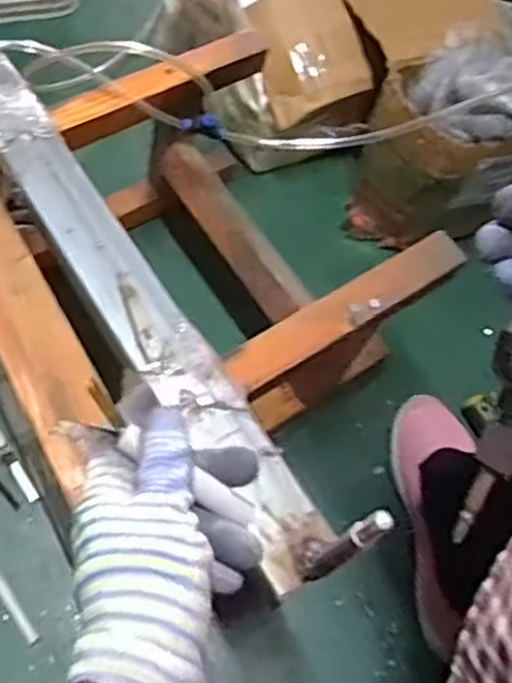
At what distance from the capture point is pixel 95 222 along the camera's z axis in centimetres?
60.7

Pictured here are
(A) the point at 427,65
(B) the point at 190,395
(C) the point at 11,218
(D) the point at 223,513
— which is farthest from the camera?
(A) the point at 427,65

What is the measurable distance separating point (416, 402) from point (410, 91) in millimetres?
358

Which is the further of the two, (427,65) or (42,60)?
(427,65)

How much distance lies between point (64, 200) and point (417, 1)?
586 millimetres

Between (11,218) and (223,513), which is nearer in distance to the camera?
(223,513)

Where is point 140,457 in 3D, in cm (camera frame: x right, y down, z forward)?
(-5.9, 5.6, 38.6)

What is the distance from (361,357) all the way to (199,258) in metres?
0.228

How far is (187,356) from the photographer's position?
57.1cm

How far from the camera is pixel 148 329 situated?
0.576 m

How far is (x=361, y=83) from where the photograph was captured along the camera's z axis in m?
0.915

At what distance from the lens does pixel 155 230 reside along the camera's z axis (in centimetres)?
94.3

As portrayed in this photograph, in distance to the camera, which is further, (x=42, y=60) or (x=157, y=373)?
(x=42, y=60)

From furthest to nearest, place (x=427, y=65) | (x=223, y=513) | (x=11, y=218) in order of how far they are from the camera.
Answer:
(x=427, y=65) → (x=11, y=218) → (x=223, y=513)

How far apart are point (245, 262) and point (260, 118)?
24.5 centimetres

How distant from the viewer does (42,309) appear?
0.605 m

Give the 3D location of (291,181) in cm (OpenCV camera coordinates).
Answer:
(5.0, -22.5, 102.2)

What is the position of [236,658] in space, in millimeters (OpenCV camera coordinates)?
(-25, 294, 790)

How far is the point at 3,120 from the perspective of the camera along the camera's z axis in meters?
0.633

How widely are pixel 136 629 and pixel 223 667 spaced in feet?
1.604

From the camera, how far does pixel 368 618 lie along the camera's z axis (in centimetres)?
80.9

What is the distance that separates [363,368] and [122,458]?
0.530 m

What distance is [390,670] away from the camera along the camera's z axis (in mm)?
802
